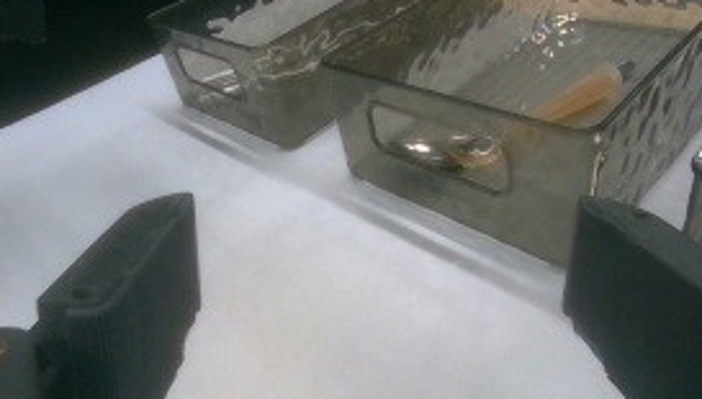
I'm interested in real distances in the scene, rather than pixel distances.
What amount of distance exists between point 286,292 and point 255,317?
20 millimetres

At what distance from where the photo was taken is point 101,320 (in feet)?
0.204

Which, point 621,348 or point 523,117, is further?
point 523,117

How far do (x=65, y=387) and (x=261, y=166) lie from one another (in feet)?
1.018

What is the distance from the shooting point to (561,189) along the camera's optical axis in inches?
9.04

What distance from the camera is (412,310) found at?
0.254 m

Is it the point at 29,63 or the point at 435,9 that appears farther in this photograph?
the point at 29,63

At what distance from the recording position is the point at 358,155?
32.3 cm

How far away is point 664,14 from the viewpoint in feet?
1.348

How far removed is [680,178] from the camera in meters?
0.289

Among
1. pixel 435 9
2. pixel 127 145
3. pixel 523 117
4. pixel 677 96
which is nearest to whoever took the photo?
pixel 523 117

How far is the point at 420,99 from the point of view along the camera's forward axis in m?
0.255

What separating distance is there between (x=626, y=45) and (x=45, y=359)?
16.99 inches

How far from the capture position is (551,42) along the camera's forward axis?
16.82 inches

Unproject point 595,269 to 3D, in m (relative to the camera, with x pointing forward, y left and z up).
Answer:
(0.091, -0.039, -0.011)

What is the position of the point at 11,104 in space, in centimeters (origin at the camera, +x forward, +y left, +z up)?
(108.0, 67.7, 19.0)

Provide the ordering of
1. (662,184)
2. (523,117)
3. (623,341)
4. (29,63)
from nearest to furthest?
(623,341) → (523,117) → (662,184) → (29,63)

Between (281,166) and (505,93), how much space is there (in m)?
0.159

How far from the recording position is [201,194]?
35.7 centimetres

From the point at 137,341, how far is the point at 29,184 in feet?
1.303

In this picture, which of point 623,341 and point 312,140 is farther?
point 312,140

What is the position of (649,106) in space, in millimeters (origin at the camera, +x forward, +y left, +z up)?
(237, -125, 39)

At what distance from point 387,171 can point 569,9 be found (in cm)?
25.6
